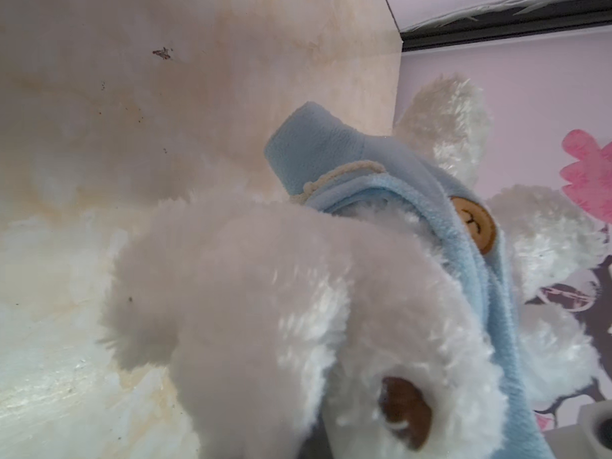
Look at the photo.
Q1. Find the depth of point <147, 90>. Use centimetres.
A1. 19.7 cm

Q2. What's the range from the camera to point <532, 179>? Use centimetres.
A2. 66.9 cm

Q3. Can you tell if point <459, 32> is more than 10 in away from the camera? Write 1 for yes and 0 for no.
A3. 1

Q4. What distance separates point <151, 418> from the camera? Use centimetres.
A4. 24.1 cm

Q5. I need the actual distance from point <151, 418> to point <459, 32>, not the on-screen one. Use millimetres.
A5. 821 mm

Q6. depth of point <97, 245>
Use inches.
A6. 7.3 in

